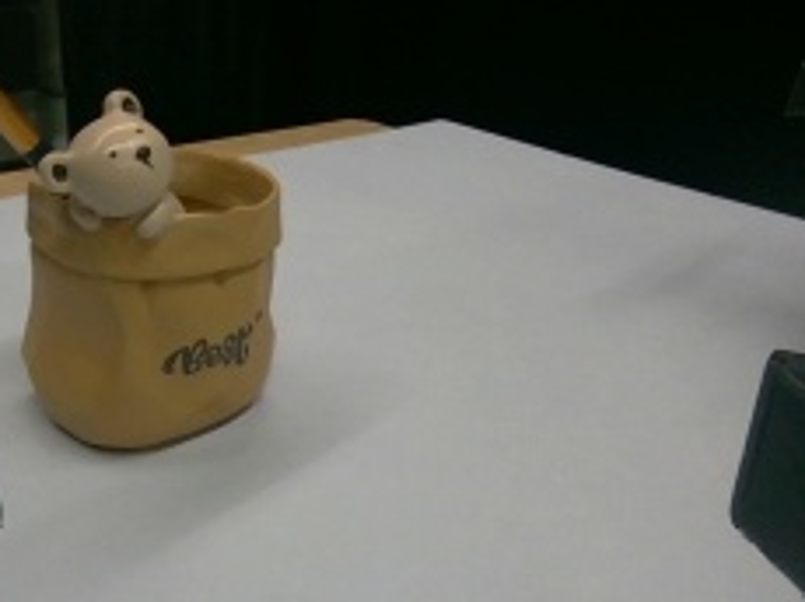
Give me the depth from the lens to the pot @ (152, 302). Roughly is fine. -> Around 9 inches.
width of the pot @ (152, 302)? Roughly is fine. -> Around 3 inches, I'd say.
